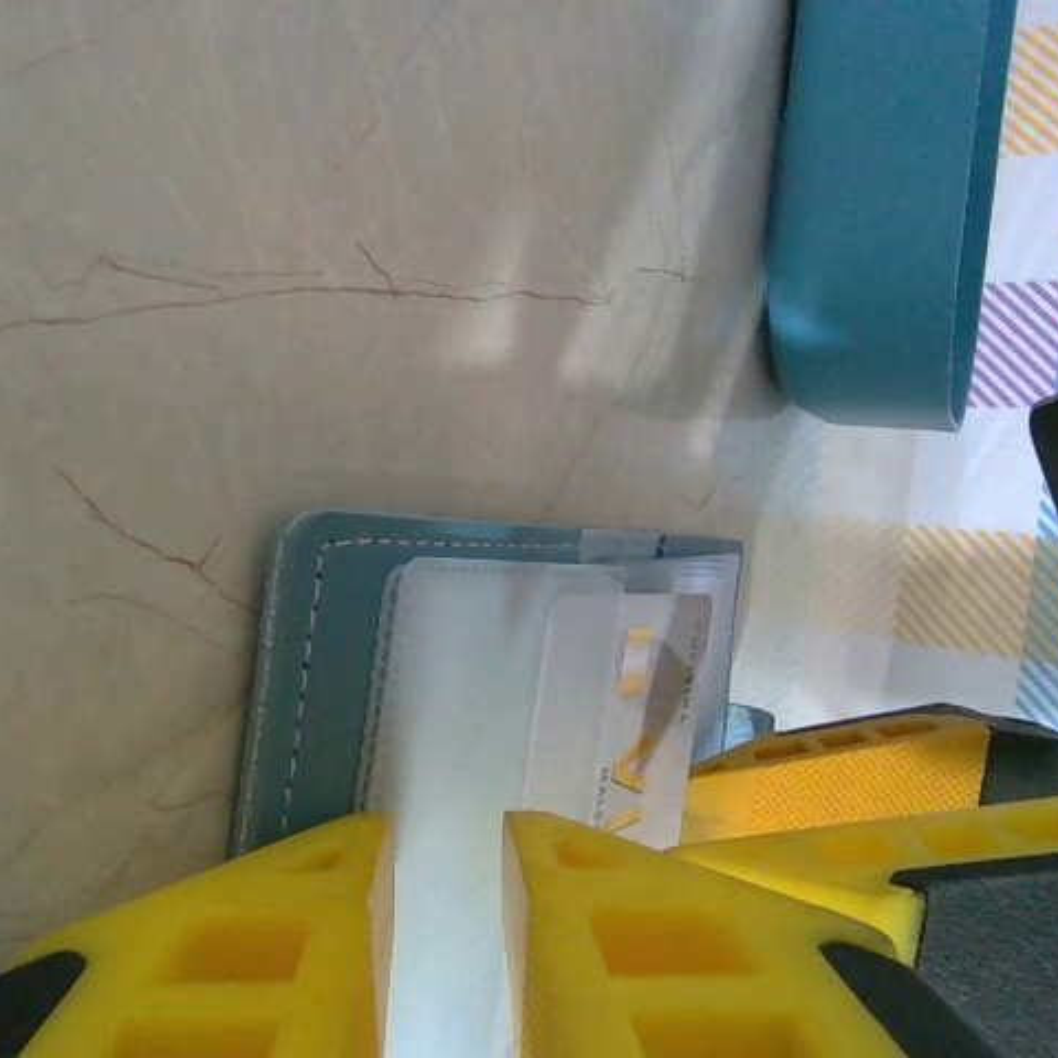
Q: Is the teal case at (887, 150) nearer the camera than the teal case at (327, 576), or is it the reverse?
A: The teal case at (327, 576)
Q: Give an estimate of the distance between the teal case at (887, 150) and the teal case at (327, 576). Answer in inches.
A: 7.1 inches
